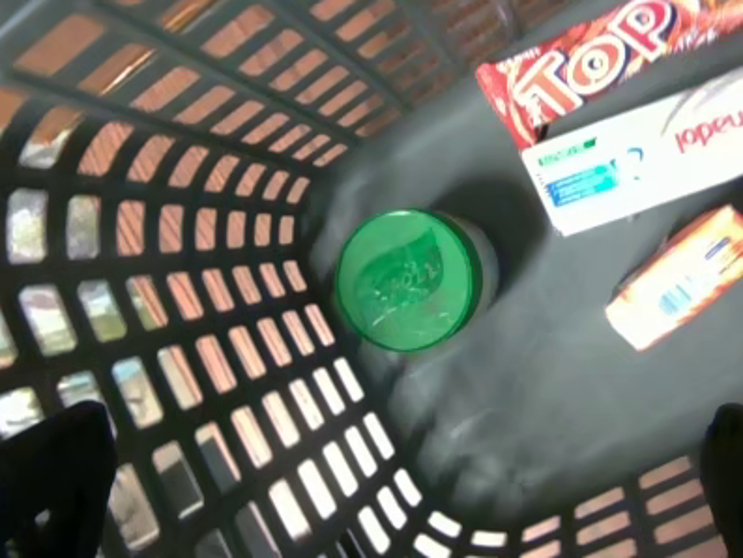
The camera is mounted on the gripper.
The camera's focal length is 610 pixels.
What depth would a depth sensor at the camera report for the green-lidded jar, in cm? 27.5
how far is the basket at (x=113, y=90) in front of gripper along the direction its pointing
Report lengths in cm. 13.8
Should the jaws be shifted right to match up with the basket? Nope
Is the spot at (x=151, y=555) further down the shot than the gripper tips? Yep
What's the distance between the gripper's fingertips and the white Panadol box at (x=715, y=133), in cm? 26.1
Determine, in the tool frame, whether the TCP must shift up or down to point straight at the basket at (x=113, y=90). up
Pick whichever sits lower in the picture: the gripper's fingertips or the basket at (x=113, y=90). The gripper's fingertips
